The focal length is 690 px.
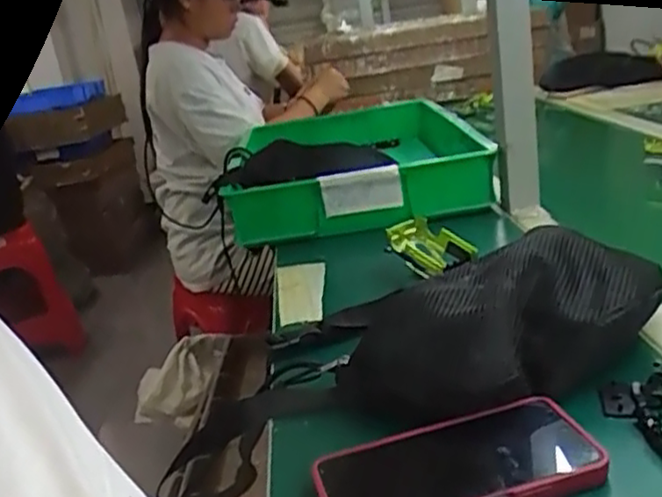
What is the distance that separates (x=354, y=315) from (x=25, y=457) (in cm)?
42.2

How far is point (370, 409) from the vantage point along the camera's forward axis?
47.3 centimetres

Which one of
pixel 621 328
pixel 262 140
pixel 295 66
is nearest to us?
pixel 621 328

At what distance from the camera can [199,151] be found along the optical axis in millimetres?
1395

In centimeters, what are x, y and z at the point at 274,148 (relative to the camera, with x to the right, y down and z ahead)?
(-8.6, -15.2, 105.3)

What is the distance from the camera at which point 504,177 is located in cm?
95.5

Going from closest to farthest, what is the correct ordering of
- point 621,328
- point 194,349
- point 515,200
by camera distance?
1. point 621,328
2. point 515,200
3. point 194,349

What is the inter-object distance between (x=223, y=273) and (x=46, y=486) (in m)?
1.232

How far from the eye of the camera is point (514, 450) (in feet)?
1.833

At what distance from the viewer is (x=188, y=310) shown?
1.629 metres

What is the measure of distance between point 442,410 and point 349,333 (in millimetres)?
181

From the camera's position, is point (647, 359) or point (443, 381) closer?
point (443, 381)

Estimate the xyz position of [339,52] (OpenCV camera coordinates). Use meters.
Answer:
(0.019, -0.449, 1.583)

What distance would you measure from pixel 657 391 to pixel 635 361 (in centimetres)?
3.1

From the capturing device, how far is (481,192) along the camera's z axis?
2.848 ft

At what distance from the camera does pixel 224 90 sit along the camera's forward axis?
1379 millimetres

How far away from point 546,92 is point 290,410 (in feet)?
3.833

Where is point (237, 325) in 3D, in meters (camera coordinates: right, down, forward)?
(-0.210, 0.172, 1.553)

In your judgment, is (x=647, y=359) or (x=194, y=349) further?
(x=194, y=349)

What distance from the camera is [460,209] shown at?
2.889 ft

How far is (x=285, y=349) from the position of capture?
0.588 metres

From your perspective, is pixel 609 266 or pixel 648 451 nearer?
pixel 648 451

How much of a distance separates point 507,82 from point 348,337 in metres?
0.387
